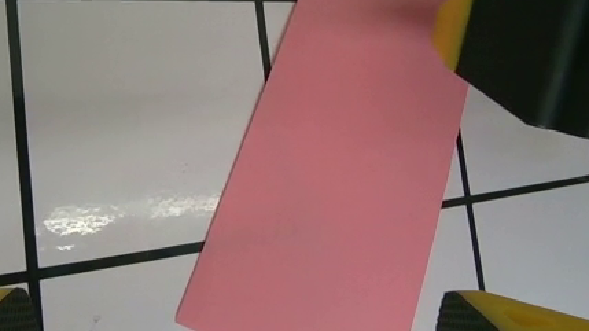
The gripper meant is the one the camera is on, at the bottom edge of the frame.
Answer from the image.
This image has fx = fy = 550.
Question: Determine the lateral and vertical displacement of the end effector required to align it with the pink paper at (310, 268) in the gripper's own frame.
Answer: right 32 mm and down 84 mm

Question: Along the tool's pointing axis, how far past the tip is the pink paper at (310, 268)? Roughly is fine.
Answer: 106 mm

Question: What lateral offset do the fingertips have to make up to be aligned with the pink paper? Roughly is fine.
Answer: right 32 mm

